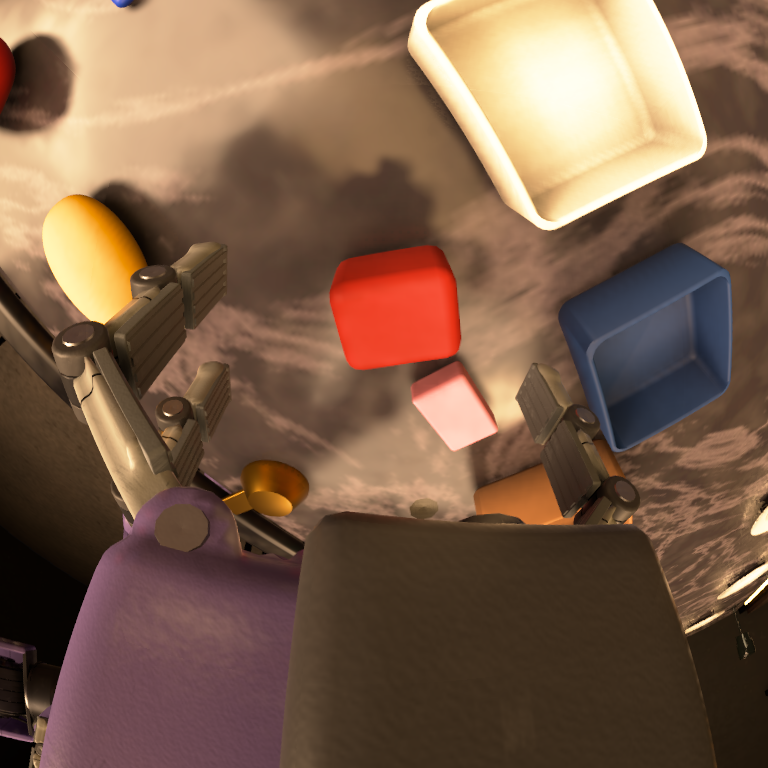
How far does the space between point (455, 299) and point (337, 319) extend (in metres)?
0.05

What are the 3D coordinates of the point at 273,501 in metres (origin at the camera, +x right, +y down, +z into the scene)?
(-0.085, 0.090, 0.276)

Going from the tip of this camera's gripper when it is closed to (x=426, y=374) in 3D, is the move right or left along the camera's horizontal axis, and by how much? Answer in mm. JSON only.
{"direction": "right", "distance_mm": 27}

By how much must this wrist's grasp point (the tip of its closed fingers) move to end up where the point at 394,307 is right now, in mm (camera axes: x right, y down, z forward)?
(5, -20, 1)

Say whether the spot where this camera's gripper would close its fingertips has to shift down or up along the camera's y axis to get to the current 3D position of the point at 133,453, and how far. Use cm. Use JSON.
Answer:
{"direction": "down", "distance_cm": 2.3}

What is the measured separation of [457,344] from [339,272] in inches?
2.46

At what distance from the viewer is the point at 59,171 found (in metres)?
0.14

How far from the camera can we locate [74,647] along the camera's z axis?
2.5 cm

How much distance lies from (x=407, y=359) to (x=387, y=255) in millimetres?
50

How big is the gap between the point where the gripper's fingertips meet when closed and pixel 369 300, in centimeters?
2.3

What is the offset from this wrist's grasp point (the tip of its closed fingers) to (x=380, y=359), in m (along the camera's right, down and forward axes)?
(0.000, 0.001, 0.017)

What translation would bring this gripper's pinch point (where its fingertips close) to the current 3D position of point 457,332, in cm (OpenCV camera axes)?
(3.3, -1.1, 1.1)

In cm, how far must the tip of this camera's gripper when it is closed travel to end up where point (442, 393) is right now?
7.4

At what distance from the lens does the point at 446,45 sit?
0.386ft

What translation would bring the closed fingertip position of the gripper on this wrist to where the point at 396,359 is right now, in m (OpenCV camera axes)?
(0.007, 0.001, 0.017)

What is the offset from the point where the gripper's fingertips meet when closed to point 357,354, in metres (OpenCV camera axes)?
(-0.011, -0.001, 0.015)

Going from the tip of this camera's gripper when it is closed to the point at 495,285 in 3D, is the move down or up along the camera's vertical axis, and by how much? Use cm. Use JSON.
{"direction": "up", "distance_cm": 4.1}

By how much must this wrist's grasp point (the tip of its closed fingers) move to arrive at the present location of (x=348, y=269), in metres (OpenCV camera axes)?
(-0.015, -0.040, 0.012)

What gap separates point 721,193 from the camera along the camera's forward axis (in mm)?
146

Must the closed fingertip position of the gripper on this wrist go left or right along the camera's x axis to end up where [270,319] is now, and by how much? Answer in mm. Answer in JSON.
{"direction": "left", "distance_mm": 63}
